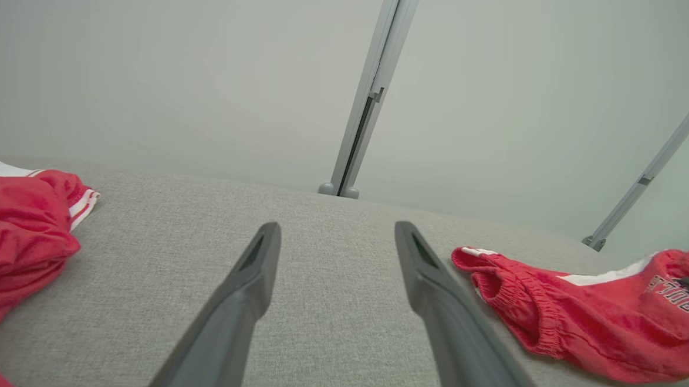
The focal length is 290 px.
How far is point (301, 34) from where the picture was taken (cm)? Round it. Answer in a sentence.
The estimated depth of point (301, 34) from the camera is 59 centimeters.

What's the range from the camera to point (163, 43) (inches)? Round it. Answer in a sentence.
Measured from the camera, point (163, 43) is 21 inches away.

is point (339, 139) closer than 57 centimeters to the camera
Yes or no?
no

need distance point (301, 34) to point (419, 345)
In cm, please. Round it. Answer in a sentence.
Between point (301, 34) and point (419, 345), the distance is 59 centimeters.

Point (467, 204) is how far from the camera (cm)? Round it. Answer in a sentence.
Point (467, 204) has a depth from the camera of 88 centimeters.

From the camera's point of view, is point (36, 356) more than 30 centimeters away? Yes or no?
no

